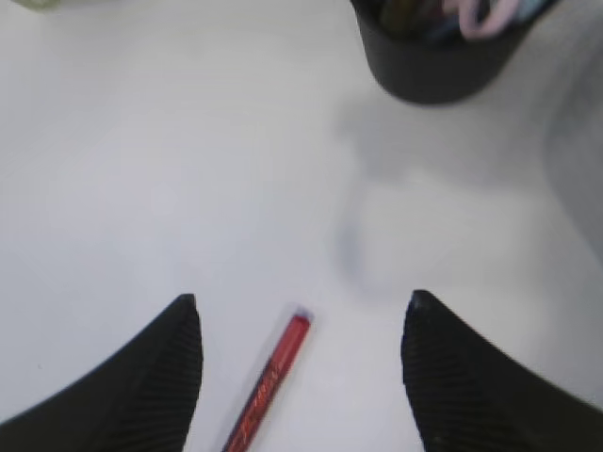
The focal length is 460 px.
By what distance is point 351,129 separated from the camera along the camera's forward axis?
10.72 inches

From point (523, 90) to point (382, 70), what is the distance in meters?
0.09

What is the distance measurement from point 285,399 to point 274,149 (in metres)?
0.15

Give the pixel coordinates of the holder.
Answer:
(433, 67)

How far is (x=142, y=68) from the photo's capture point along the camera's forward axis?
307 millimetres

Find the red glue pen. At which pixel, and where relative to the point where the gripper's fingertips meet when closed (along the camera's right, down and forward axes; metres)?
[268,377], offset (-0.019, 0.074, 0.151)

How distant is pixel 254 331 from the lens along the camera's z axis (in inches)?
11.09

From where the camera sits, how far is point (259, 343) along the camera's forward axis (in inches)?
11.06

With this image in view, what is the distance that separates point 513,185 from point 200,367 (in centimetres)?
20.0

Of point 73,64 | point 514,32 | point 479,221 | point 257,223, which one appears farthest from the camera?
point 73,64

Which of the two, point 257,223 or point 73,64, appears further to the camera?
point 73,64

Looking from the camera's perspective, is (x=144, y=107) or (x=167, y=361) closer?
(x=167, y=361)

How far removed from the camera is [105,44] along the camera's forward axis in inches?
12.40

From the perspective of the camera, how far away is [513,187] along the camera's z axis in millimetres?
251

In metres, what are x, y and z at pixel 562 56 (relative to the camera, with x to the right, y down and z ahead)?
(0.138, -0.081, 0.248)

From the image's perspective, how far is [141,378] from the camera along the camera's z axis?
0.264ft

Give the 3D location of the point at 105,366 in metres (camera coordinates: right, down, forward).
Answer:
(-0.036, 0.029, 0.084)

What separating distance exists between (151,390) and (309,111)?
8.55 inches

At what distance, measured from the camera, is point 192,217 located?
0.962 ft
